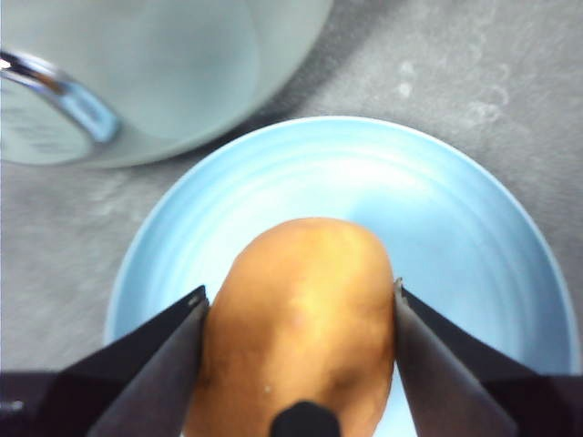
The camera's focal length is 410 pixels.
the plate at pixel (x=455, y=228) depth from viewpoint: 20.6 cm
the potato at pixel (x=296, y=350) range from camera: 9.3 cm
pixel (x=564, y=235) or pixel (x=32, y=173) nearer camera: pixel (x=564, y=235)
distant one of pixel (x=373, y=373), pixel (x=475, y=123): pixel (x=475, y=123)
